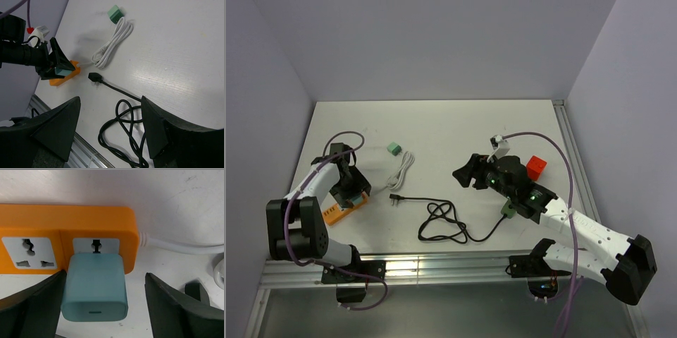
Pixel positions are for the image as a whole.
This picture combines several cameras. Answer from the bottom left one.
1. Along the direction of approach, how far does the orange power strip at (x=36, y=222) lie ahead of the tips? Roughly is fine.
Around 1 cm to go.
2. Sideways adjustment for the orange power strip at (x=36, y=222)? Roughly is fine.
5 cm to the left, roughly.
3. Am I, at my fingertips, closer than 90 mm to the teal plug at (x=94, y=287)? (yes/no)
Yes
